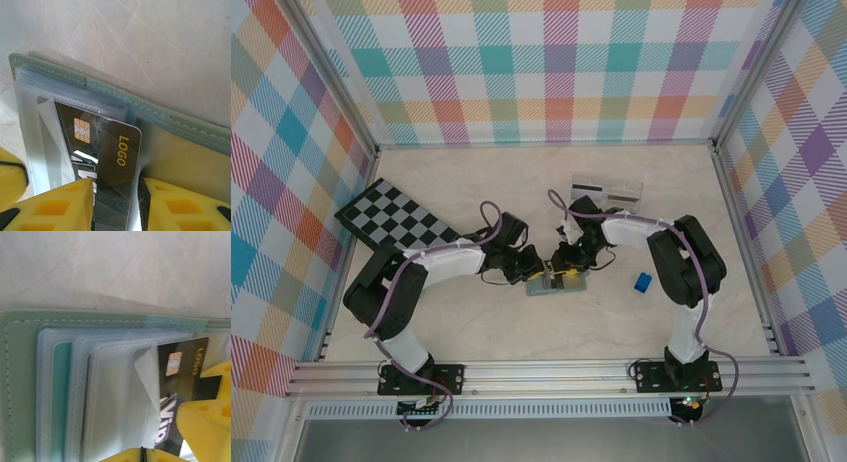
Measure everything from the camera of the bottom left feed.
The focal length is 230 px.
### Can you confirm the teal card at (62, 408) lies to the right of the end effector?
No.

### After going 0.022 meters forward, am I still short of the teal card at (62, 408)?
No.

